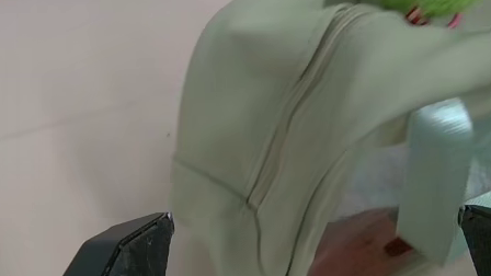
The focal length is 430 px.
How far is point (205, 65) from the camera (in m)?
0.171
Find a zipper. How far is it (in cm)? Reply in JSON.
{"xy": [346, 16], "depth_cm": 14.6}
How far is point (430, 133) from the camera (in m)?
0.140
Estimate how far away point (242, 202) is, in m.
0.171
